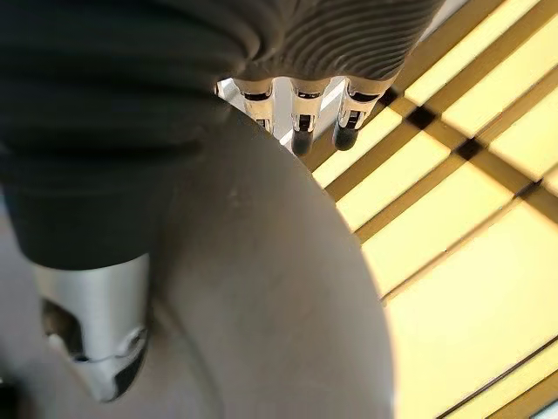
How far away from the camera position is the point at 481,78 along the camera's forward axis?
713 millimetres

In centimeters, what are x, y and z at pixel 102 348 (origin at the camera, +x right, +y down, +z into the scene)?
(-4.1, 3.2, 7.0)

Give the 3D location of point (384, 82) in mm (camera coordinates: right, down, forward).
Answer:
(46, -55, 109)

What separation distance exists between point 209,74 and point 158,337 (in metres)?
0.074

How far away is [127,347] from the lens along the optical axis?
0.245 ft

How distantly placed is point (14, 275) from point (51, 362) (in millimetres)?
34

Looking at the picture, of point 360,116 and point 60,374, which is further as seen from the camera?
point 360,116

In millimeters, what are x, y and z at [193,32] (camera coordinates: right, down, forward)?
(-13, -34, 50)

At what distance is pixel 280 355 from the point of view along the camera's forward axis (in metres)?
0.080

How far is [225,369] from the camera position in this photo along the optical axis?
80 mm

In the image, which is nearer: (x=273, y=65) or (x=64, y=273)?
(x=64, y=273)

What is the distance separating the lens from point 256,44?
2.48 inches

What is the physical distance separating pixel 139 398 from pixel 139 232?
5.4cm

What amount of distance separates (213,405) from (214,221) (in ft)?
0.174

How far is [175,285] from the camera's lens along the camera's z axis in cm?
8.5

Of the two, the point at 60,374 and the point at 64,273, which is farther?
the point at 60,374

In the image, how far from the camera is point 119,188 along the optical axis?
5.7 centimetres

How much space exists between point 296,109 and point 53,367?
15.5 centimetres

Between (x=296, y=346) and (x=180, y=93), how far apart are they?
0.072 m

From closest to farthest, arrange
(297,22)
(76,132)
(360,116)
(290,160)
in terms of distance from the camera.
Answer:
(76,132)
(297,22)
(290,160)
(360,116)

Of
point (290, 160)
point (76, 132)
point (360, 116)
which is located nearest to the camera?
point (76, 132)

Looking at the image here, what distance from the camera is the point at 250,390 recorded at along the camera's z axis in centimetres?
7.9

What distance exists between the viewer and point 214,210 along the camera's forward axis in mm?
89
